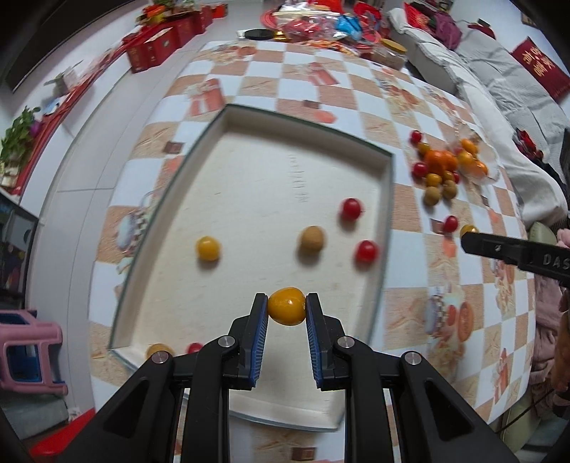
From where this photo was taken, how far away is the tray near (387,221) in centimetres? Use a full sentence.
The z-distance from the camera to the tray near (387,221) is 19.8 cm.

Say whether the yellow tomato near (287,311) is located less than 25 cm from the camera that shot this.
Yep

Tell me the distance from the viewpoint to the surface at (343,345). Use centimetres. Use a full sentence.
In this image, the depth of the surface at (343,345) is roughly 7.2 cm.

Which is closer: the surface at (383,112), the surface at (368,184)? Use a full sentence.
Comparing how far the surface at (383,112) and the surface at (368,184) are from the camera, the nearer is the surface at (368,184).

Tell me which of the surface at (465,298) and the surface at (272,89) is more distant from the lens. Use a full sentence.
Between the surface at (465,298) and the surface at (272,89), the greater distance from the camera belongs to the surface at (272,89).

